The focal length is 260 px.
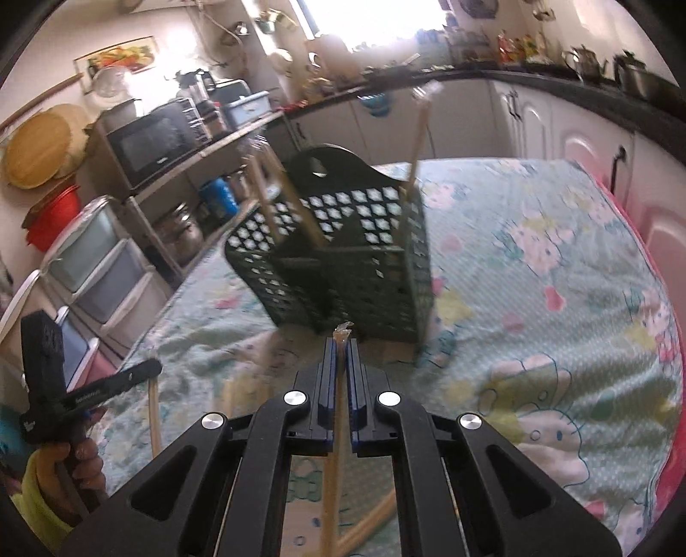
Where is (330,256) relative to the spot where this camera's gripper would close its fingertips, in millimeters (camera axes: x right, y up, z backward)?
(-8, 54, -52)

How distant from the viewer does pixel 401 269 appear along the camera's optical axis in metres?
0.163

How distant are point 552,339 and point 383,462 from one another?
171 millimetres

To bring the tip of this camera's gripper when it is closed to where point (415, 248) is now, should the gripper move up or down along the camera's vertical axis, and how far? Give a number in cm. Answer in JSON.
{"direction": "up", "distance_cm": 6.0}

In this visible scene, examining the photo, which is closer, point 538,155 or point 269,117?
point 538,155

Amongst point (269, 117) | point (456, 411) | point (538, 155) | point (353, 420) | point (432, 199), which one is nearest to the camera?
point (353, 420)

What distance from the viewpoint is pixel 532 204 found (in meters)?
0.298

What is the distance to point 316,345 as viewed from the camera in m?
0.258

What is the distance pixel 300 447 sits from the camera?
0.065 meters

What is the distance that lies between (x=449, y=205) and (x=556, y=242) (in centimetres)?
16.9

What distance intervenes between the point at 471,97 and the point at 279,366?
155.9 cm

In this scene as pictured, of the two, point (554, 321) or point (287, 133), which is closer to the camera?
point (554, 321)

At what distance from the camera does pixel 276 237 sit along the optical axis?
0.268 metres

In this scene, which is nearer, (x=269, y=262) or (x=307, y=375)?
(x=307, y=375)

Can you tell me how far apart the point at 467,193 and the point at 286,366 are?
0.361m

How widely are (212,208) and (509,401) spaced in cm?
124.3

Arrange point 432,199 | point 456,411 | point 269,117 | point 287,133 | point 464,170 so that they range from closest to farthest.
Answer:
point 456,411 < point 432,199 < point 464,170 < point 269,117 < point 287,133

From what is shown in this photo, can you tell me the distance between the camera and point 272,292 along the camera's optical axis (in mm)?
256

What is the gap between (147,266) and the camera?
80.1 centimetres

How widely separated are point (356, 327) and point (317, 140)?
1624mm

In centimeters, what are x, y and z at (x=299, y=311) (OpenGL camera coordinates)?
(-4.1, -3.0, -26.1)

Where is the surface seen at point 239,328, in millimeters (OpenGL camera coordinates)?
(-126, -58, -310)

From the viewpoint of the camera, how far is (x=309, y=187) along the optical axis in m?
0.232

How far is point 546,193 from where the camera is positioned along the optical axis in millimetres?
305

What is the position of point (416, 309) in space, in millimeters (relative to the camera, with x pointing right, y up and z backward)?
(56, -21, -189)

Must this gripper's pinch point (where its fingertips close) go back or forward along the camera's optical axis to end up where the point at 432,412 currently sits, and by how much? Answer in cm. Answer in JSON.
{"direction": "forward", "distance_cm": 4.2}

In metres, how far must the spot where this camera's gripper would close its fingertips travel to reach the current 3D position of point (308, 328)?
0.154
